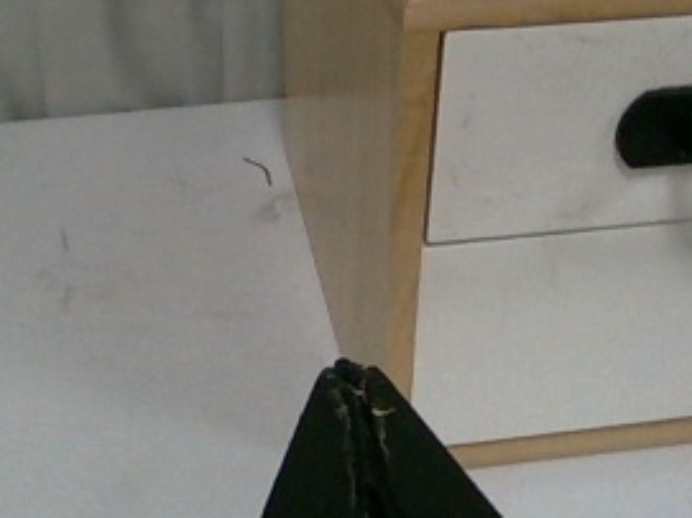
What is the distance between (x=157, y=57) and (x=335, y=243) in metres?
0.242

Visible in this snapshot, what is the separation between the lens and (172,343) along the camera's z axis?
1.592ft

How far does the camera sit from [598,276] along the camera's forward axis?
0.375m

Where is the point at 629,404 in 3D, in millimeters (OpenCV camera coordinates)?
(110, 56, 422)

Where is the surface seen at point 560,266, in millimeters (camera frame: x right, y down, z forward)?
(74, 2, 368)

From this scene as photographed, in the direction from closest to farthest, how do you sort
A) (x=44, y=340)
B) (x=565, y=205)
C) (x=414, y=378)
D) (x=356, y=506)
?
(x=356, y=506)
(x=565, y=205)
(x=414, y=378)
(x=44, y=340)

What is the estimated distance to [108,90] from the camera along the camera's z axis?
2.111 ft

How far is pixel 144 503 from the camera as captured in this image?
40.9 cm

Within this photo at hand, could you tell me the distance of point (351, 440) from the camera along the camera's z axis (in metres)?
0.088

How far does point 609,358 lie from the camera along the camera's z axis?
403mm

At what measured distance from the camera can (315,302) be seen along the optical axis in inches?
20.20

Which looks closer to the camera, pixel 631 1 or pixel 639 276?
pixel 631 1

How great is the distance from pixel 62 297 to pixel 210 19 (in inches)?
8.50

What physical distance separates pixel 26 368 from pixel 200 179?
174 millimetres

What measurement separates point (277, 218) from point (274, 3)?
0.479 feet

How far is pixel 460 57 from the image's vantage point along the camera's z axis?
0.308 m

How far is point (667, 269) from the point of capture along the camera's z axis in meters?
0.380

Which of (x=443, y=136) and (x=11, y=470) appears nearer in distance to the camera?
(x=443, y=136)

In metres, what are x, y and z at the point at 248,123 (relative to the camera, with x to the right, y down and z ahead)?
(-0.063, -0.087, 0.651)

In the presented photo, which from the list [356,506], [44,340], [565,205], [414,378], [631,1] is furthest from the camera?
[44,340]

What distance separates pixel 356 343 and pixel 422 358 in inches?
2.25

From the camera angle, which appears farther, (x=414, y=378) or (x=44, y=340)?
(x=44, y=340)

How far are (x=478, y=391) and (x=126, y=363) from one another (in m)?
0.168
